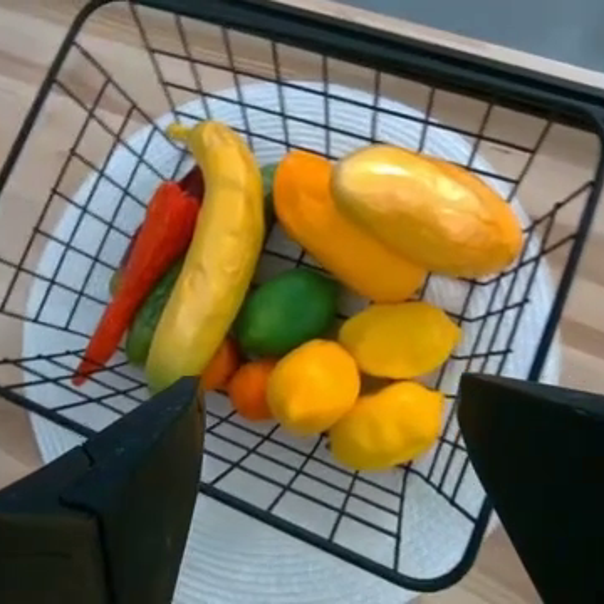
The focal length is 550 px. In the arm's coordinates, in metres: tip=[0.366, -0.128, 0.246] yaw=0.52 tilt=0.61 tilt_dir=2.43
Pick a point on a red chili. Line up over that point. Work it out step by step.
Red chili: pixel (163, 237)
Going straight down, the gripper lands at: (386, 412)
Offset right in the image ≈ -0.131 m
Offset up in the image ≈ 0.106 m
Image right, in the arm's axes = (cos(yaw), sin(yaw)) = (cos(0.52), sin(0.52)) = (0.868, 0.497)
Image up, in the arm's axes = (-sin(yaw), cos(yaw)) = (-0.497, 0.868)
Move = offset right × image right + offset up × image up = -0.131 × (0.868, 0.497) + 0.106 × (-0.497, 0.868) = (-0.166, 0.027) m
Goal = tip + move = (0.366, -0.128) + (-0.166, 0.027) = (0.200, -0.101) m
Length of the move = √((-0.166)² + 0.027²) = 0.168 m
Lined up before the move (within 0.02 m)? 0.168 ≥ 0.02, so no
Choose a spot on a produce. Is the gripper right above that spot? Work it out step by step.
Produce: pixel (410, 195)
Going straight down, the gripper lands at: (386, 412)
Offset right in the image ≈ 0.017 m
Offset up in the image ≈ 0.103 m
Image right, in the arm's axes = (cos(yaw), sin(yaw)) = (cos(0.52), sin(0.52)) = (0.868, 0.497)
Image up, in the arm's axes = (-sin(yaw), cos(yaw)) = (-0.497, 0.868)
Move = offset right × image right + offset up × image up = 0.017 × (0.868, 0.497) + 0.103 × (-0.497, 0.868) = (-0.036, 0.098) m
Goal = tip + move = (0.366, -0.128) + (-0.036, 0.098) = (0.330, -0.030) m
Length of the move = √((-0.036)² + 0.098²) = 0.104 m
Lined up (within 0.02 m)? 0.104 ≥ 0.02, so no
